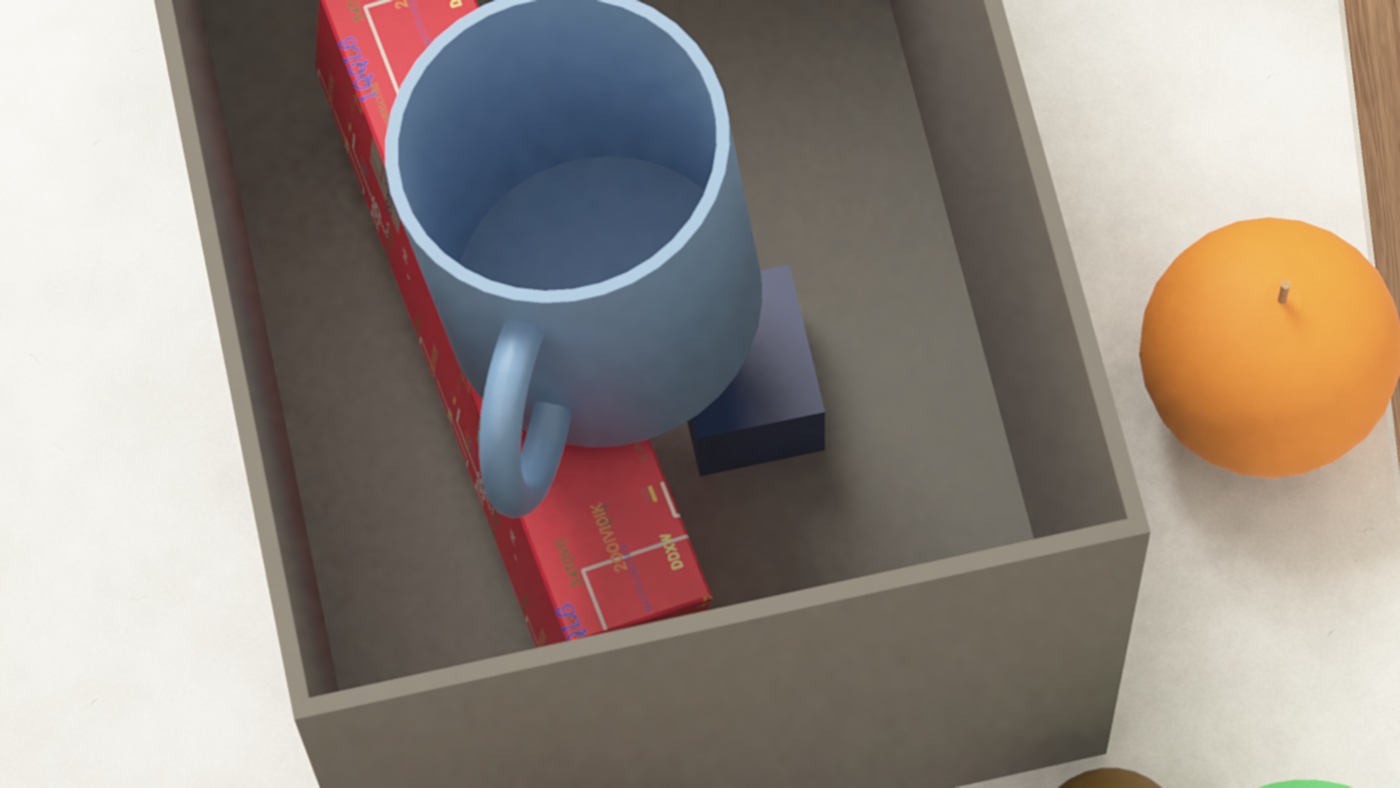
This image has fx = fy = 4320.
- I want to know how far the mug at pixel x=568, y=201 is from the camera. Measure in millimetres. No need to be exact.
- 1126 mm.
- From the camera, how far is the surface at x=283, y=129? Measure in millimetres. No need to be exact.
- 1219 mm.
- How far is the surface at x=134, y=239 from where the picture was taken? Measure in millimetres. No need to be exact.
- 1210 mm.
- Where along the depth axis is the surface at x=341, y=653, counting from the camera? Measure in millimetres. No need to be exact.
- 1159 mm.
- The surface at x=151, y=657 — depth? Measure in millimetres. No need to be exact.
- 1163 mm.
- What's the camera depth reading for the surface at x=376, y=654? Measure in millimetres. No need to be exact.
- 1159 mm.
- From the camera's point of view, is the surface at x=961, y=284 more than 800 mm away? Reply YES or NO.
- YES.
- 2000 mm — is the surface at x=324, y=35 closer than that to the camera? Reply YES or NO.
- YES.
